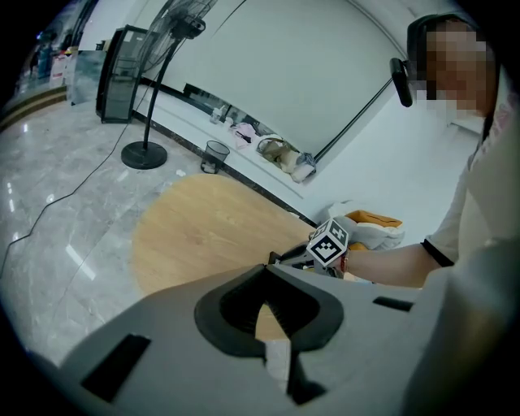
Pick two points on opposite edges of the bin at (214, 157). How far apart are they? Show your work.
Physical span ≈ 21.6 cm
Opposite edges: (202, 154), (224, 161)
Apparent span = √((224 − 202)² + (161 − 154)²) = 23 px
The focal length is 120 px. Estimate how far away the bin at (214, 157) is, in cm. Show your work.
Depth = focal length × physical span / apparent span = 120 × 21.6 / 23 = 112.7 cm
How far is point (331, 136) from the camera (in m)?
1.161
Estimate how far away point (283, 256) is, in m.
0.373
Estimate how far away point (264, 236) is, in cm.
41.0
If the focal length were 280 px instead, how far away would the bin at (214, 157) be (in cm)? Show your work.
Depth = focal length × physical span / apparent span = 280 × 21.6 / 23 = 263.0 cm
